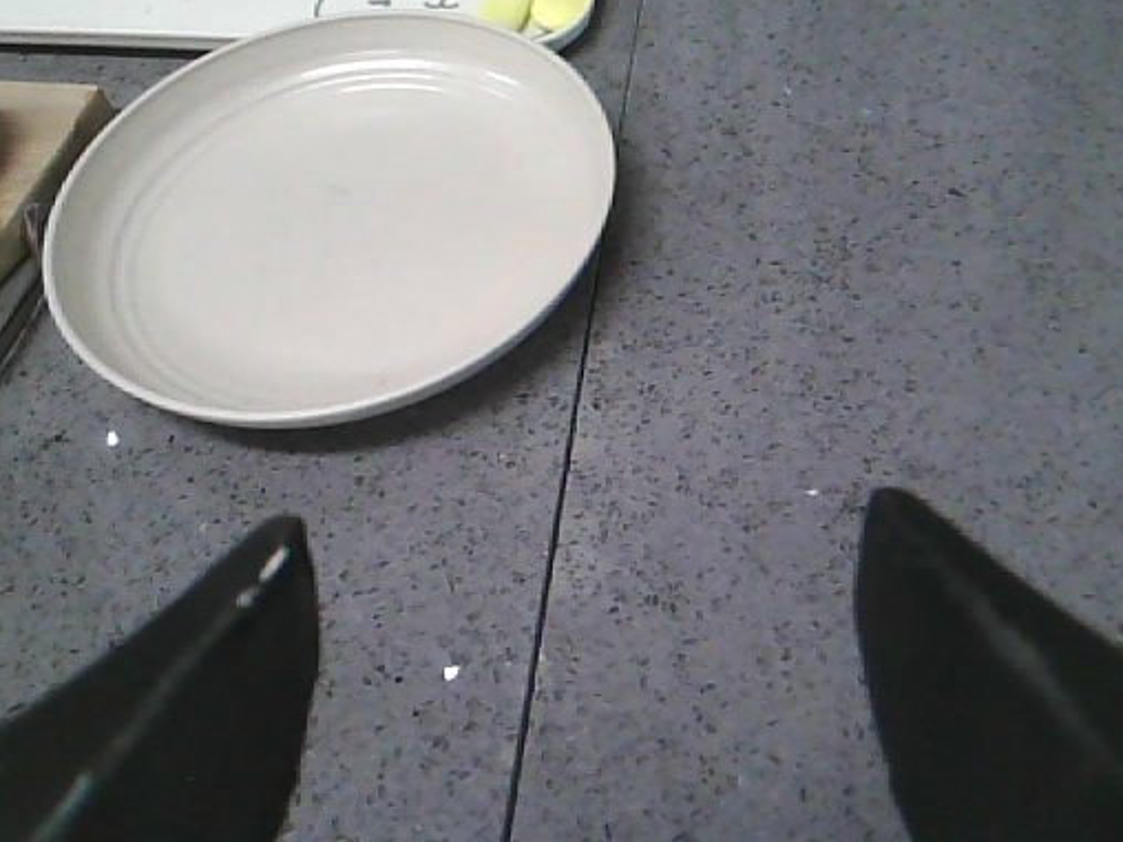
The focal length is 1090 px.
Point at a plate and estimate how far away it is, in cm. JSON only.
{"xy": [330, 217], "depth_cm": 40.6}
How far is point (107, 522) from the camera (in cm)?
33.1
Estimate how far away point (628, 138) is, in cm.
42.2
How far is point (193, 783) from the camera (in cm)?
8.1
